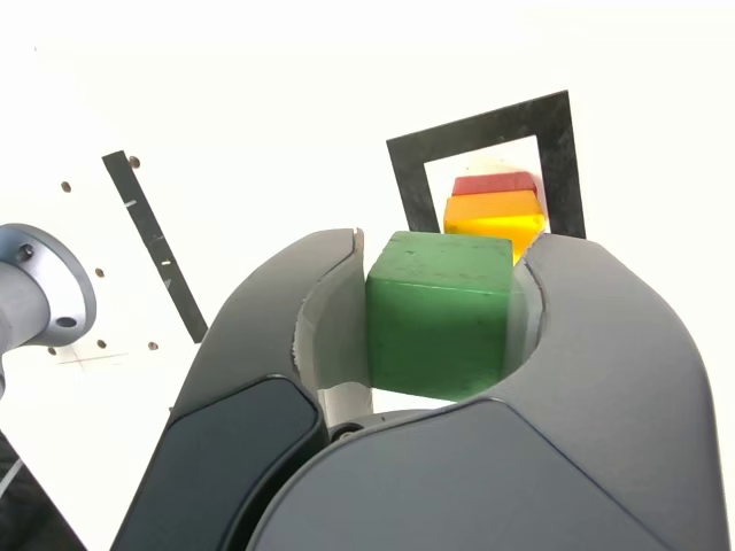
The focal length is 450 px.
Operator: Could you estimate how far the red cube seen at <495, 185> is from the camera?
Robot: 9.1 inches
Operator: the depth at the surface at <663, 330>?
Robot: 2.8 inches
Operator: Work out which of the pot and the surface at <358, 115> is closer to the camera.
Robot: I'd need a view that shows the pot, and this one doesn't.
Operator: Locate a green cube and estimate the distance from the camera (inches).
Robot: <439, 311>, 4.3 inches
